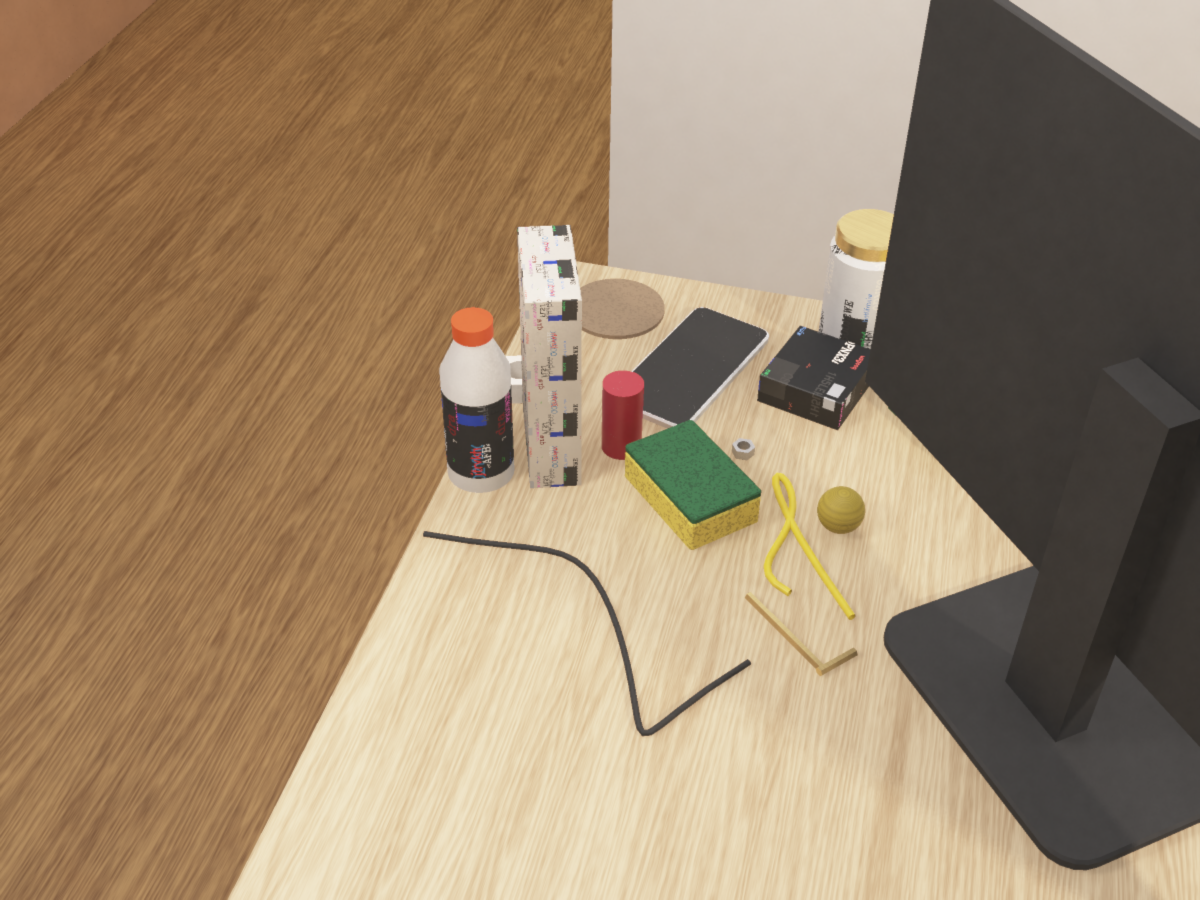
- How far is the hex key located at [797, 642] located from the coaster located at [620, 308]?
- roughly 16.1 inches
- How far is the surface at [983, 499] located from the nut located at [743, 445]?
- roughly 9.0 inches
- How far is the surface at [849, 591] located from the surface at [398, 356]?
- roughly 70.4 inches
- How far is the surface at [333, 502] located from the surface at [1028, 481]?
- roughly 65.4 inches
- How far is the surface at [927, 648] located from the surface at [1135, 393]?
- roughly 11.1 inches
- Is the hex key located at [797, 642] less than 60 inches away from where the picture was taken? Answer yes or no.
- yes
